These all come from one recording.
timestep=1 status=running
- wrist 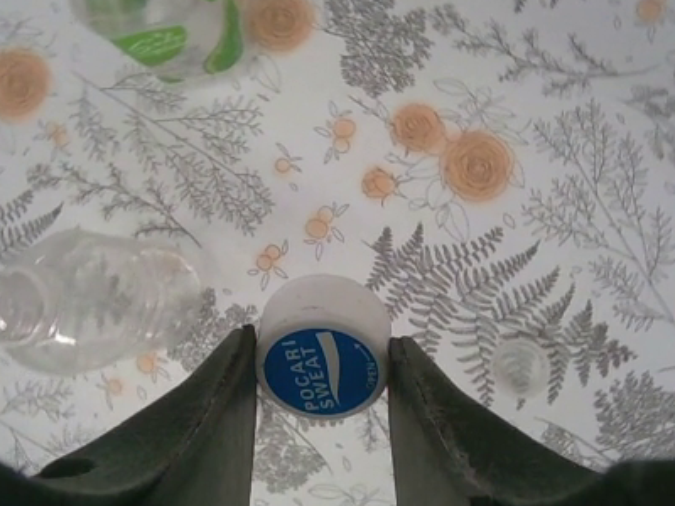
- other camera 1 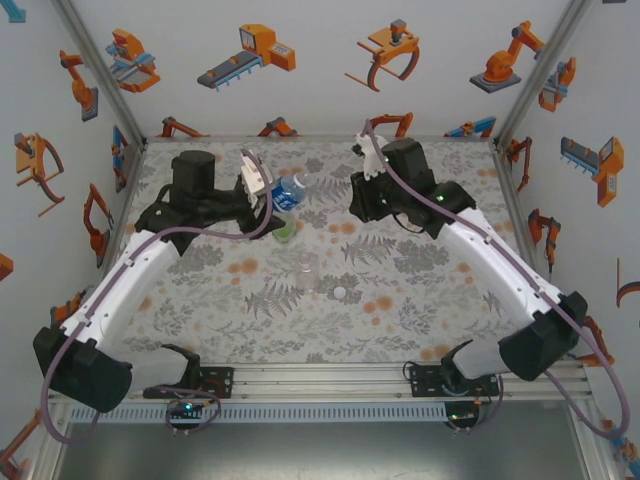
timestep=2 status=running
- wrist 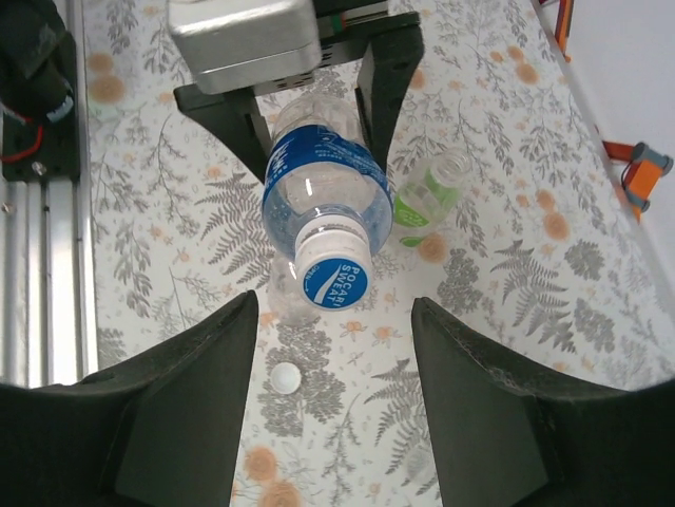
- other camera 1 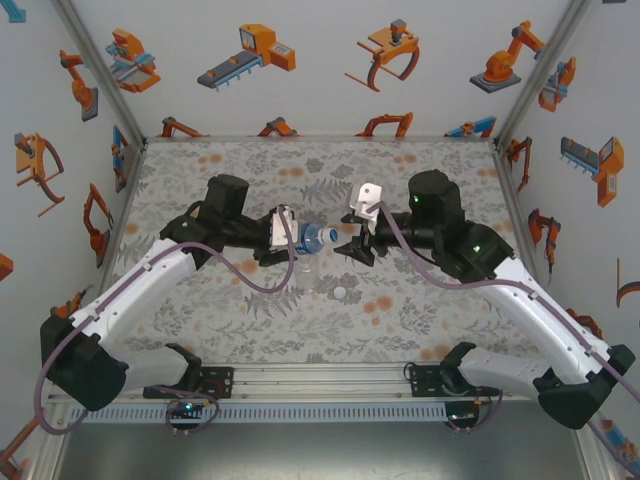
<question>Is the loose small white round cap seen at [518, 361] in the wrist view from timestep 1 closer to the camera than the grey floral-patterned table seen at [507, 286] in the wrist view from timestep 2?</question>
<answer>yes</answer>
